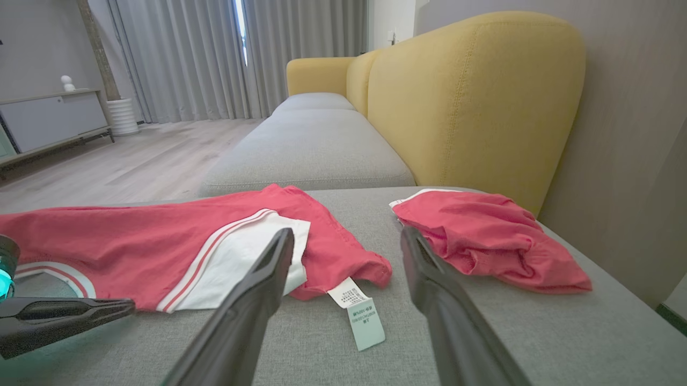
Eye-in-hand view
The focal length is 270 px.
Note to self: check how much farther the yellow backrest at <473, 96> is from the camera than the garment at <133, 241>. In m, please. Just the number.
0.25
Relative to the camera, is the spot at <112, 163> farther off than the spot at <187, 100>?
Nope.
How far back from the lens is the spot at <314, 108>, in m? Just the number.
1.58
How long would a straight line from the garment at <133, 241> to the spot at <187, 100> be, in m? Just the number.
3.89
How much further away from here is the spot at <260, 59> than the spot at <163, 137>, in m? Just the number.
0.58
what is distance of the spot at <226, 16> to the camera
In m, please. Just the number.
2.99
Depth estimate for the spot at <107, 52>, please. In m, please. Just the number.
2.79
